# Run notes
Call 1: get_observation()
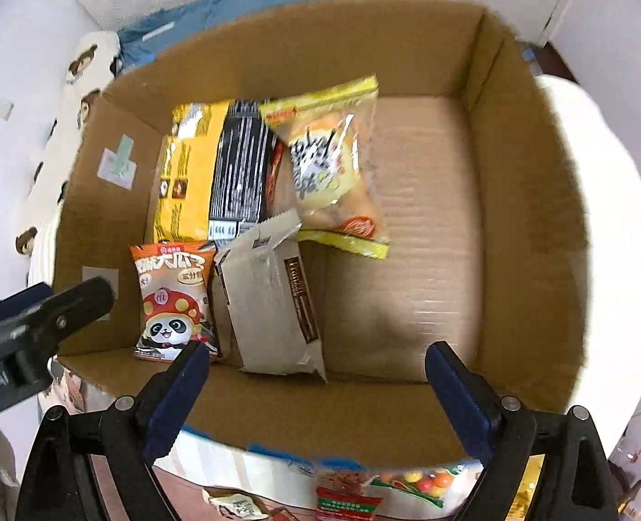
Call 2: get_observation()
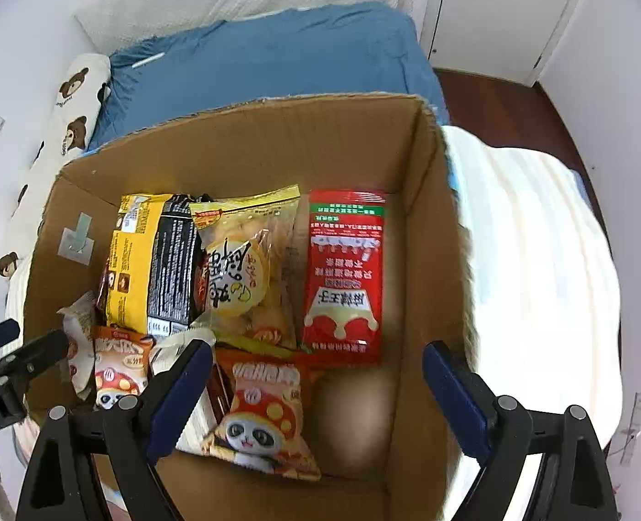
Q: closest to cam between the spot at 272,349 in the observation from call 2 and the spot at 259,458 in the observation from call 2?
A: The spot at 259,458 in the observation from call 2
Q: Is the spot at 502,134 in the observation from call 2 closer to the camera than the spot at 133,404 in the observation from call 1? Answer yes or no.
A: No
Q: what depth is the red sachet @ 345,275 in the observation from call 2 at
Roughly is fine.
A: 20 cm
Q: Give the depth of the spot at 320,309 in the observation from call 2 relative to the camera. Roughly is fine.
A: 19 cm
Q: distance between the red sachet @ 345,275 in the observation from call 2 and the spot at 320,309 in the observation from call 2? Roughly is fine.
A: 3 cm
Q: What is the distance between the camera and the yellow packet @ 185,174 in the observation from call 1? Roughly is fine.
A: 20 cm
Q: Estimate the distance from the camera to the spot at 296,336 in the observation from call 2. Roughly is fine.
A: 19 cm
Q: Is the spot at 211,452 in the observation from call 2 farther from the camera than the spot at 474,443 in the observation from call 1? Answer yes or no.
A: Yes
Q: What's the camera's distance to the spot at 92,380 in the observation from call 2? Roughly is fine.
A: 18 cm
